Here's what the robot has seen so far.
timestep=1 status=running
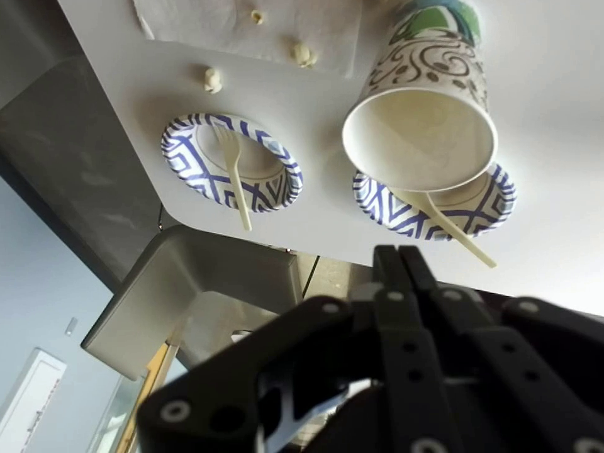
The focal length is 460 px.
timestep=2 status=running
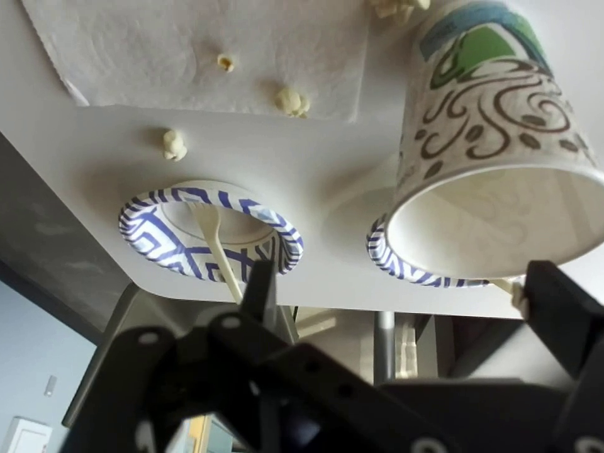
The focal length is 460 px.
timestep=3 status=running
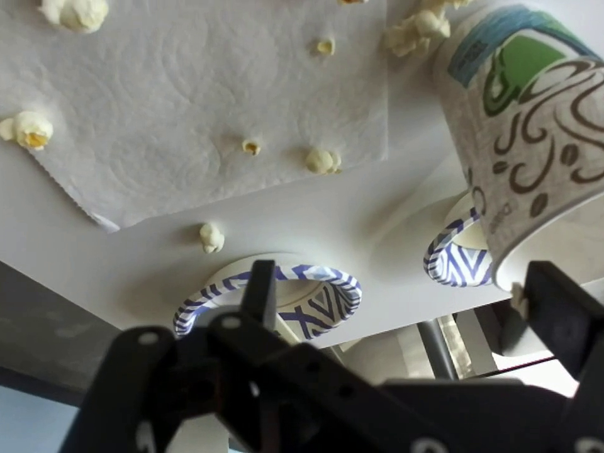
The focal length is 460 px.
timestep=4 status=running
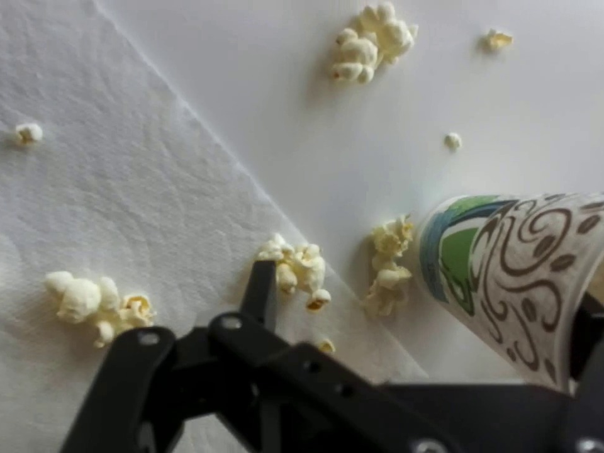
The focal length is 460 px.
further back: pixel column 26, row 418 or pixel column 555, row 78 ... Pixel column 555, row 78.
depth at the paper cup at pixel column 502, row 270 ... 6 in.
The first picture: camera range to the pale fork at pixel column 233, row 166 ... 19 in.
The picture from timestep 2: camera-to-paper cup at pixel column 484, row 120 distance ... 7 in.
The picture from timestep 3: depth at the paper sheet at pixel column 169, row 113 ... 9 in.
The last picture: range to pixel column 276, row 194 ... 8 in.
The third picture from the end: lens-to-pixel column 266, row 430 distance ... 4 in.
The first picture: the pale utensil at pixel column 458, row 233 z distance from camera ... 18 in.
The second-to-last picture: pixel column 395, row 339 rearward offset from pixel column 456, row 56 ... 98 in.
